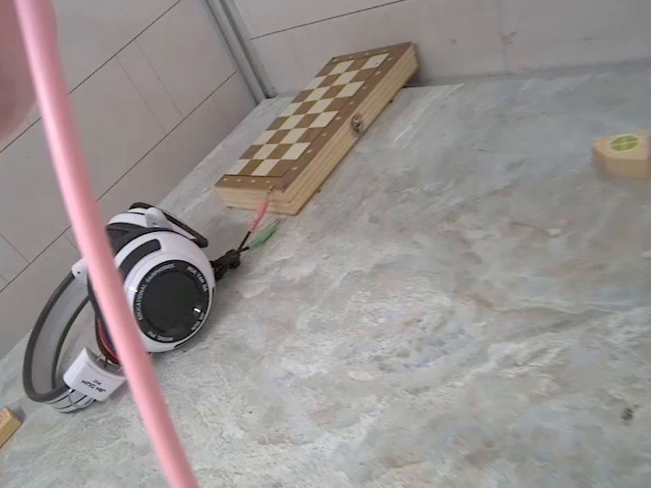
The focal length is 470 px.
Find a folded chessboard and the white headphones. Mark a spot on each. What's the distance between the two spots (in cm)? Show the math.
Folded chessboard: pixel (324, 127), depth: about 49.9 cm
White headphones: pixel (165, 294), depth: about 38.2 cm
Difference across the image: about 22.3 cm
Depth difference = 49.9 - 38.2 = 11.7 cm
Straight-line distance = sqrt(difference across the image^2 + depth difference^2) = sqrt(22.3^2 + 11.7^2) = 25.2 cm
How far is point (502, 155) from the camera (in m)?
0.38
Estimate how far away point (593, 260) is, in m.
0.28
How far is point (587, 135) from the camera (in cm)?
34.6
